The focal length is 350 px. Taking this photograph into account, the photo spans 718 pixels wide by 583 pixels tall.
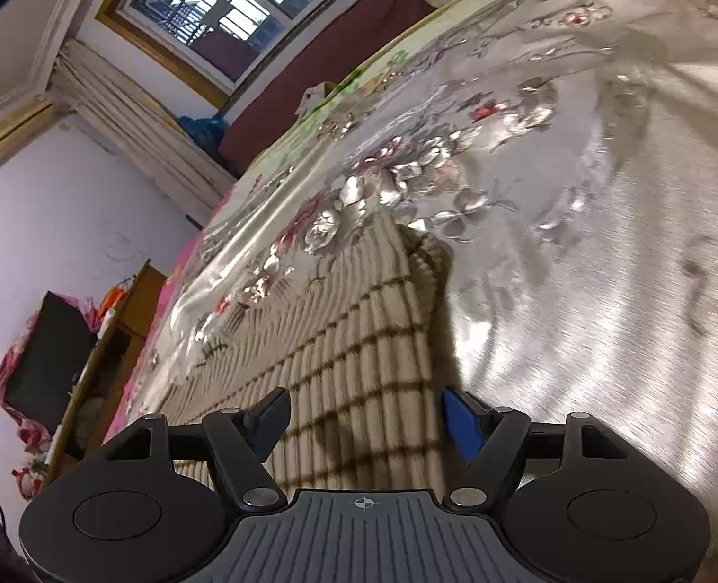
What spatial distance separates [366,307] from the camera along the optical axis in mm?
181

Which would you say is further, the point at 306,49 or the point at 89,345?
the point at 306,49

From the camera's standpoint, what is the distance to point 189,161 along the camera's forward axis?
2068 mm

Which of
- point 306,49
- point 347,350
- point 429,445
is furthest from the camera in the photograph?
point 306,49

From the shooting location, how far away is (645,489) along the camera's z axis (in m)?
0.042

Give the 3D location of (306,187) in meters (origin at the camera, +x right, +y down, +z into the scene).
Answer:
(-0.082, -0.162, 0.531)

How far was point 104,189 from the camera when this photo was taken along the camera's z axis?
6.182 feet

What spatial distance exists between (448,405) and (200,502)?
98 millimetres

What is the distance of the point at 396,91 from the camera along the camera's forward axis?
1.715ft

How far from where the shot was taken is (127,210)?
1.989m

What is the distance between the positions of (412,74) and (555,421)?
583mm

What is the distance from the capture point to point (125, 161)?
2.079m

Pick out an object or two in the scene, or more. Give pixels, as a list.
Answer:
- window (208, 25)

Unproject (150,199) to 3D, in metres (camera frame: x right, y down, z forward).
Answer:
(-1.494, -0.673, 2.159)

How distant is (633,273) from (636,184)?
4.6 cm

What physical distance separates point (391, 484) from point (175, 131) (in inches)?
99.69

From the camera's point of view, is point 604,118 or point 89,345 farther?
point 89,345

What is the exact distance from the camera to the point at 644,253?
10.5cm
